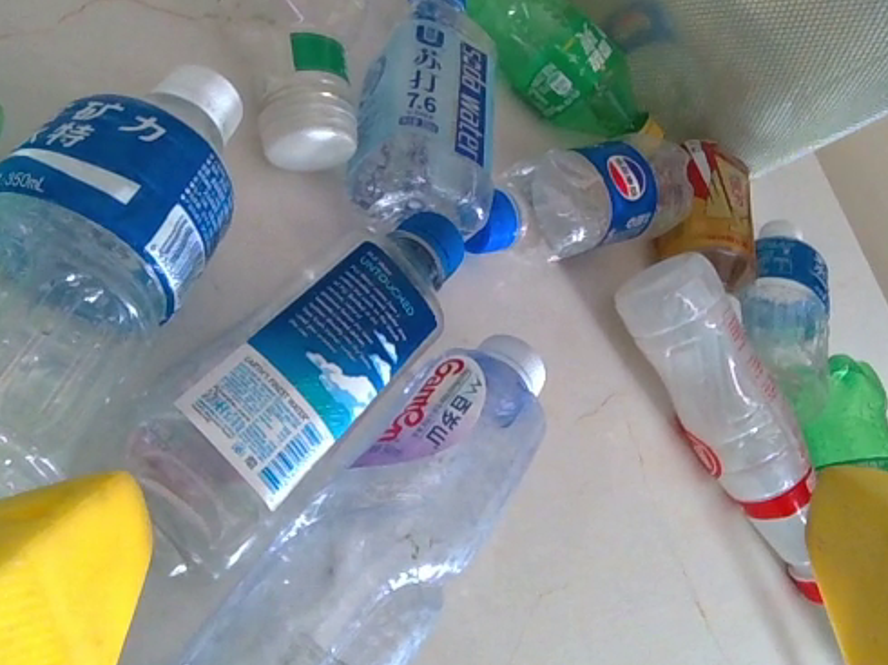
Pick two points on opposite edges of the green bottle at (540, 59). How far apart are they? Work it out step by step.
Real size ≈ 5.9 cm
Opposite edges: (513, 86), (586, 16)
Size in pixels = √((586 - 513)² + (86 - 16)²) = 101 px
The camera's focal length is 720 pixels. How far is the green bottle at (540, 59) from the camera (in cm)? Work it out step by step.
Depth = focal length · real size / size in pixels = 720 · 5.9 / 101 = 42.1 cm
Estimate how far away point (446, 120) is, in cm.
30.4
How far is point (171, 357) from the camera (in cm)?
24.4
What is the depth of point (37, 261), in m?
0.180
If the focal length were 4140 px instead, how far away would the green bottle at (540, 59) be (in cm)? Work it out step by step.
Depth = focal length · real size / size in pixels = 4140 · 5.9 / 101 = 241.8 cm
